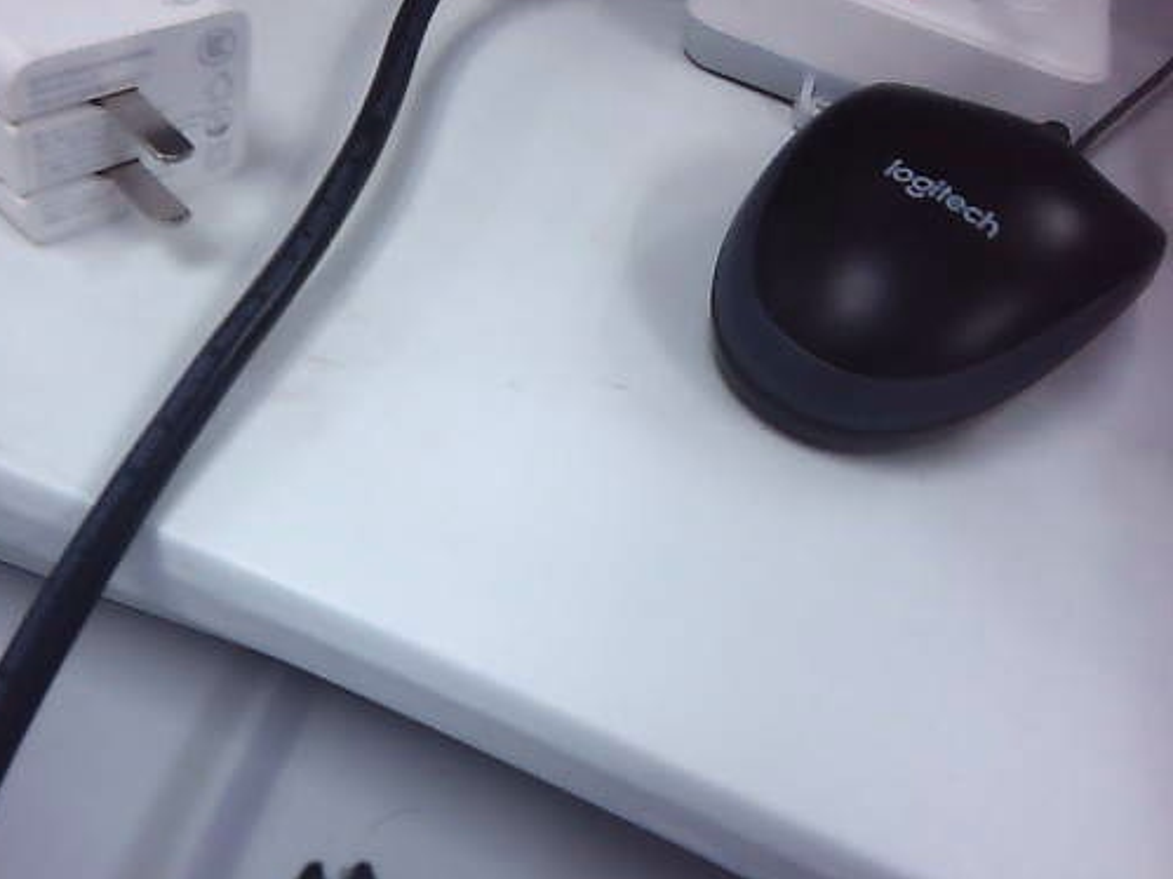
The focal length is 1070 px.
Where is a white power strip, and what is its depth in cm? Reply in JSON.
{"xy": [892, 1], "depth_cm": 23.2}
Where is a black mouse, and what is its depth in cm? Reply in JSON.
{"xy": [927, 257], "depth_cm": 16.5}
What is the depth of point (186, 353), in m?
0.17
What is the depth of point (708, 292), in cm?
19.9
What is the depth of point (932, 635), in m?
0.15
